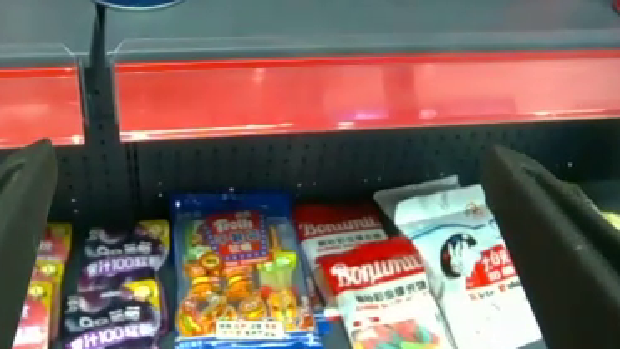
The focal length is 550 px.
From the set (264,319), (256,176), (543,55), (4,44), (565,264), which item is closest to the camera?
(565,264)

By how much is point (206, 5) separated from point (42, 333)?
418mm

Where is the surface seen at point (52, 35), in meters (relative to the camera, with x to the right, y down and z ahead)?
(-0.137, -0.074, 0.276)

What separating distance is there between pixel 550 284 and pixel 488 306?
0.607m

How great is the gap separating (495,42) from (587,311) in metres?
0.254

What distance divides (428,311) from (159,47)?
1.606 ft

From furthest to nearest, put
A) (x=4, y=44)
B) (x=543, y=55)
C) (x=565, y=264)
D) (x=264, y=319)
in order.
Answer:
(x=264, y=319) > (x=543, y=55) > (x=4, y=44) > (x=565, y=264)

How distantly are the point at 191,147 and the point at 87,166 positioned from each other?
5.23 inches

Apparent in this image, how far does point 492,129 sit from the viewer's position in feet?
2.685

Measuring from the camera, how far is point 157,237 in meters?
0.678

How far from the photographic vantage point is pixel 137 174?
689 mm

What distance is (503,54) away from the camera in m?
0.324

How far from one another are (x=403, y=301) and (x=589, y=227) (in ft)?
1.852

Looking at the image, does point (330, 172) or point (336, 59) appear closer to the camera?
point (336, 59)

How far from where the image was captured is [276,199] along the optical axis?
0.744 metres

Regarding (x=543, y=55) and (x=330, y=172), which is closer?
(x=543, y=55)

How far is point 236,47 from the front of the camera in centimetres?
28.2

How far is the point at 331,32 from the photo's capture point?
1.015ft

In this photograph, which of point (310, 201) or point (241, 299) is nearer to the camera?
point (241, 299)

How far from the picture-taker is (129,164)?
2.204 ft

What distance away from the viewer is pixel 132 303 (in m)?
0.611

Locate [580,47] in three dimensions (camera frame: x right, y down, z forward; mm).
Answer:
(152, -72, 338)

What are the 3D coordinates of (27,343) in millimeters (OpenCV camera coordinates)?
(-299, 180, 537)
